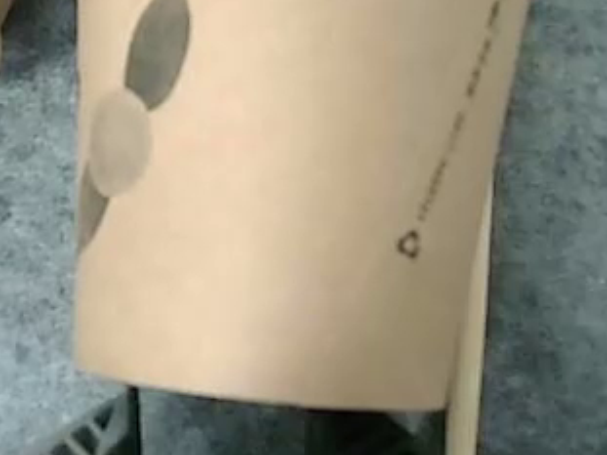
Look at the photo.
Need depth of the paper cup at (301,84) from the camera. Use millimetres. 88 mm
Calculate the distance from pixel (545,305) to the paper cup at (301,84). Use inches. 2.5 in
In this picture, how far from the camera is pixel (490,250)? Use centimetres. 13.5 cm
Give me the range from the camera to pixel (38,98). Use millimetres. 142 mm
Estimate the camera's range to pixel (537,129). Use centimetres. 13.8 cm
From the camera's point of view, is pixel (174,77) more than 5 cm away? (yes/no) yes
